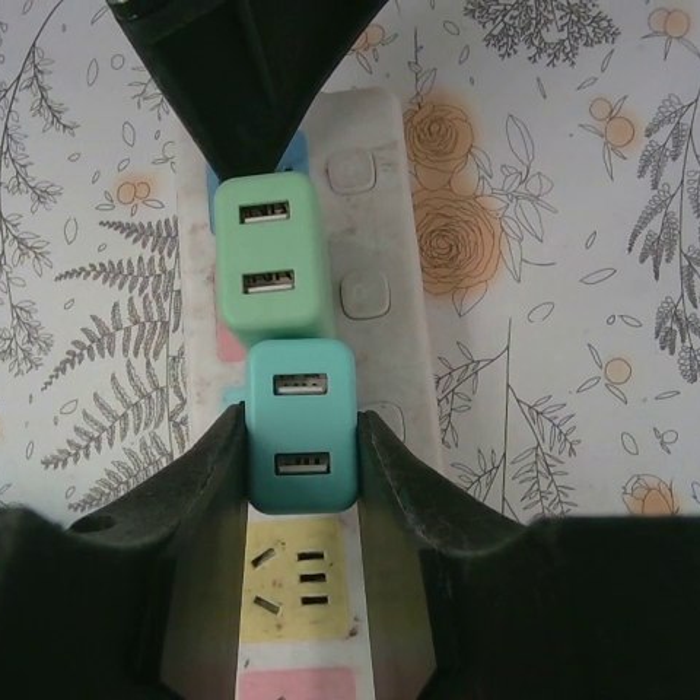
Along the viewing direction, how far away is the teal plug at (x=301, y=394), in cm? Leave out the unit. 13.0
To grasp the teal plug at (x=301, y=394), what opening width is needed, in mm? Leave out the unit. 24
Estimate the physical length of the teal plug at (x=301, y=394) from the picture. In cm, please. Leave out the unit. 3.8
